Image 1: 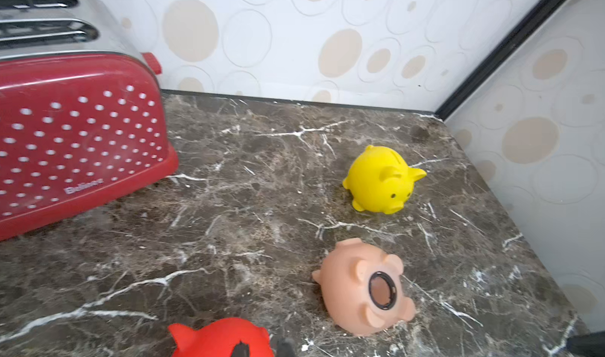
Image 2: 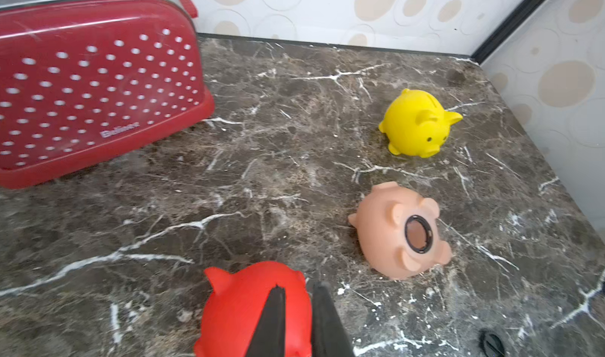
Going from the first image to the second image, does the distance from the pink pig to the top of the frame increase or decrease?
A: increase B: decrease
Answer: B: decrease
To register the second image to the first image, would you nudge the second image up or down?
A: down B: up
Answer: A: down
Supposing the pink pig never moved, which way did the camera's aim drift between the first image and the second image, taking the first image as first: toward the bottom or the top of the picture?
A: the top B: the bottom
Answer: B: the bottom
